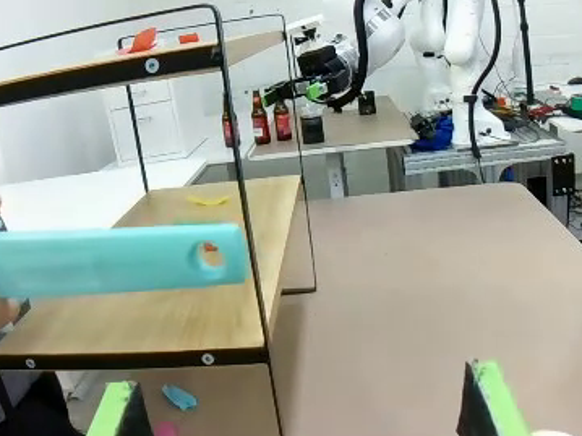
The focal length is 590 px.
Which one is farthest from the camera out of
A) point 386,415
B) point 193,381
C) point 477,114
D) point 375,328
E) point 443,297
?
point 477,114

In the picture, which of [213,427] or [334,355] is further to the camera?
[334,355]

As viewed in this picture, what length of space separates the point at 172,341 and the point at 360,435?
217mm

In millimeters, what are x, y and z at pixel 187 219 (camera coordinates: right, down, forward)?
(-107, 2, 605)

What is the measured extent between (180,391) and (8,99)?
0.376 metres

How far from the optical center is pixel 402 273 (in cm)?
79.3

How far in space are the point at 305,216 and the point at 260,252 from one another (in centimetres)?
56.9

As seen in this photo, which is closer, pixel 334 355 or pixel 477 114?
pixel 334 355

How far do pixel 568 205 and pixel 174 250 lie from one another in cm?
215.4

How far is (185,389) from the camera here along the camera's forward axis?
0.593 m

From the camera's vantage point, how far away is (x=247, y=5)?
3209 millimetres

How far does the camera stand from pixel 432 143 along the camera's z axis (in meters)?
2.177

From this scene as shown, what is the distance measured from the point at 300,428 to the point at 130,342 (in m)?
0.212

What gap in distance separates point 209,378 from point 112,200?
90.0cm

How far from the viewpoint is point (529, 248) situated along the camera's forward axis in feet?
2.651

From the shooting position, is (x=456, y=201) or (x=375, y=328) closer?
(x=375, y=328)

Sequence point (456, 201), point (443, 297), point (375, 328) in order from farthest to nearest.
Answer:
point (456, 201) → point (443, 297) → point (375, 328)

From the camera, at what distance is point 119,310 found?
42.0 centimetres

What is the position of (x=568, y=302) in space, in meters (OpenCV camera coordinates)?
(0.333, 0.101, 0.650)

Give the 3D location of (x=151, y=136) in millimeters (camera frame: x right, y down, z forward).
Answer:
(-513, -299, 2119)

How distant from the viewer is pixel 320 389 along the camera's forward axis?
566mm

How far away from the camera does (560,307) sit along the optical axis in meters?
0.643

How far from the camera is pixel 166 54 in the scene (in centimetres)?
29.6
